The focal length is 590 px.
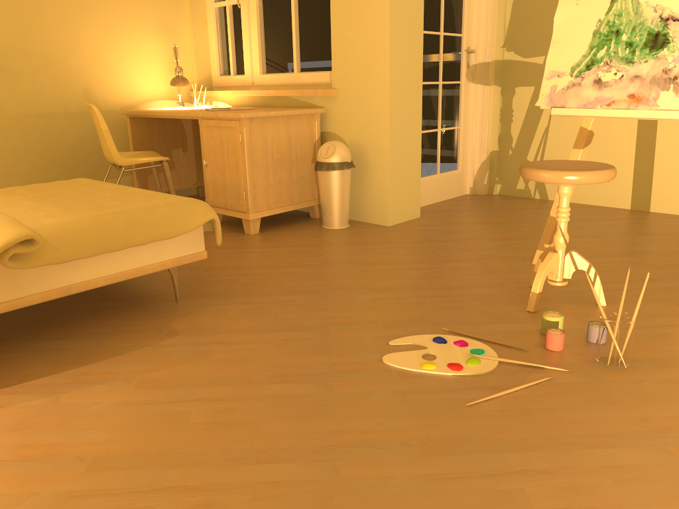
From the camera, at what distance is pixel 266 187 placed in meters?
3.62

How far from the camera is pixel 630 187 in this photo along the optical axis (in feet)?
13.1

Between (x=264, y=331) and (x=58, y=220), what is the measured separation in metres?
0.82

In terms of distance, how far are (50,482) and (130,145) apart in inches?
132

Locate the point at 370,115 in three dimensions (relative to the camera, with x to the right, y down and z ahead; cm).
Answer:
(19, -85, 361)

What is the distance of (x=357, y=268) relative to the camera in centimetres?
288

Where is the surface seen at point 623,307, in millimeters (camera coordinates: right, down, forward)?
(1116, 207, 2310)

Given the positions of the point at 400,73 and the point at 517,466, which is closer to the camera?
the point at 517,466

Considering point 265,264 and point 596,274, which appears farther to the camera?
point 265,264

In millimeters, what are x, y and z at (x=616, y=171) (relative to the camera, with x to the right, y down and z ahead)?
(1018, -304, 2163)

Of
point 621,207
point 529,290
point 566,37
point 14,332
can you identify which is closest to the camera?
point 14,332

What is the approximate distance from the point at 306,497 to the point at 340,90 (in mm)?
2908

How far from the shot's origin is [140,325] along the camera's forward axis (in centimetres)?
224

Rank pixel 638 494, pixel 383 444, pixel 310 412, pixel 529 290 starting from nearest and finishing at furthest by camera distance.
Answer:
pixel 638 494
pixel 383 444
pixel 310 412
pixel 529 290

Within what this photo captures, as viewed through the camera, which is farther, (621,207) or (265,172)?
(621,207)

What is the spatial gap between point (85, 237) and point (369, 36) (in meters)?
2.18

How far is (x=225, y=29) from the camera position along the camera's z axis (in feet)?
15.0

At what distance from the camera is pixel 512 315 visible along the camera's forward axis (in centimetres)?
225

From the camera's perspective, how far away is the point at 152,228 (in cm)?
222

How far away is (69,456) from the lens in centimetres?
144

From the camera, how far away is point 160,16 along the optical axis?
4455 millimetres

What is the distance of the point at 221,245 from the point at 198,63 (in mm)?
2059

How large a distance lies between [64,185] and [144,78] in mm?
1906
